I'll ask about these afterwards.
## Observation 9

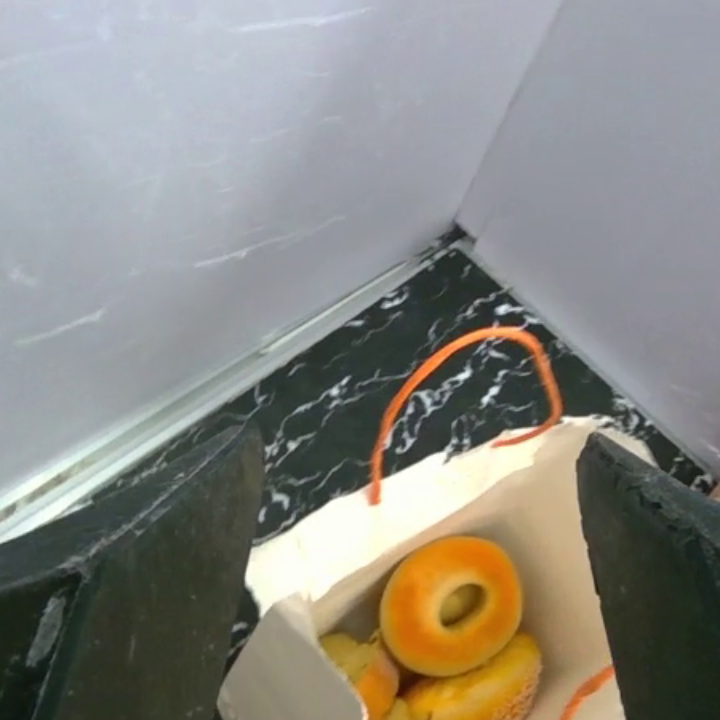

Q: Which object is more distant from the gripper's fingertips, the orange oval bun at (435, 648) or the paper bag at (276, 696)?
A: The orange oval bun
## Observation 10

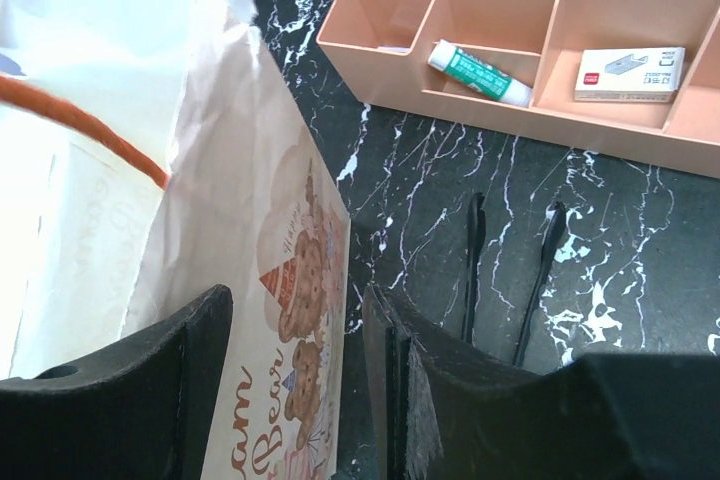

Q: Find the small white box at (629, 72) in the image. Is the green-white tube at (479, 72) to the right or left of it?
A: Left
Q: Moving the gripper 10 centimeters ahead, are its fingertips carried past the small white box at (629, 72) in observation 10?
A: Nope
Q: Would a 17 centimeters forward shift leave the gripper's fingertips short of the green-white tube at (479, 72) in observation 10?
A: Yep
